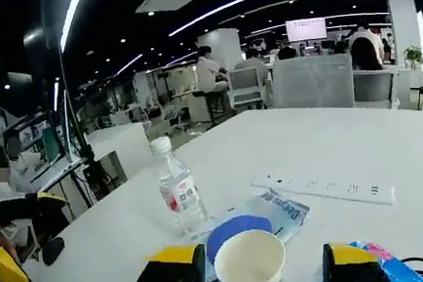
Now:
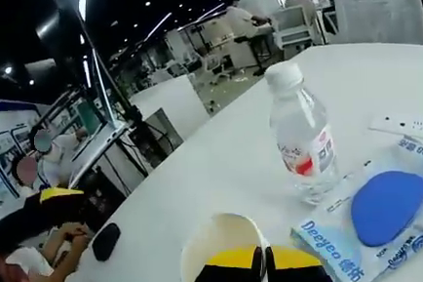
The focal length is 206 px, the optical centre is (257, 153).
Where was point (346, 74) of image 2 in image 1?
[258, 139]
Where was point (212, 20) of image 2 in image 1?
[179, 69]
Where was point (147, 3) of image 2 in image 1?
[123, 40]
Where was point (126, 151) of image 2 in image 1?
[78, 184]
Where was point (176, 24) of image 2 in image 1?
[145, 67]
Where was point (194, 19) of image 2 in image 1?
[162, 64]
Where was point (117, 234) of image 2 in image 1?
[62, 246]
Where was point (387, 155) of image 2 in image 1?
[249, 204]
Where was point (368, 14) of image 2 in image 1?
[302, 80]
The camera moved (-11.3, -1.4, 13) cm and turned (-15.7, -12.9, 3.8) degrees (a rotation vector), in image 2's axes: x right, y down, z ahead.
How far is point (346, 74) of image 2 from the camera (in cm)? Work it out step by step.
Match in image 1: (258, 139)
Lens distortion: too large to triangulate
Estimated depth ≈ 54.6 cm
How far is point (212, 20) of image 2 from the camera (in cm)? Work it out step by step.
Match in image 1: (179, 69)
Lens distortion: too large to triangulate
Estimated depth ≈ 463.9 cm
